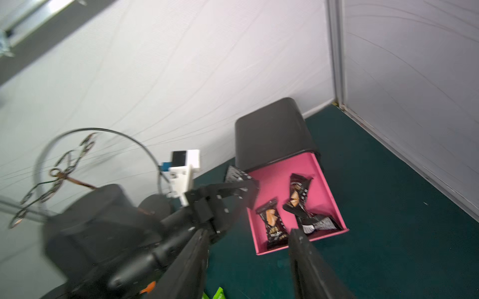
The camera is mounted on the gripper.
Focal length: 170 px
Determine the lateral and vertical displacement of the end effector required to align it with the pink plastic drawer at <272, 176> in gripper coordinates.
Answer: Move 6.7 centimeters to the right and 15.6 centimeters down.
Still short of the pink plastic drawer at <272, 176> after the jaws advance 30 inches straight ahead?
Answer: no
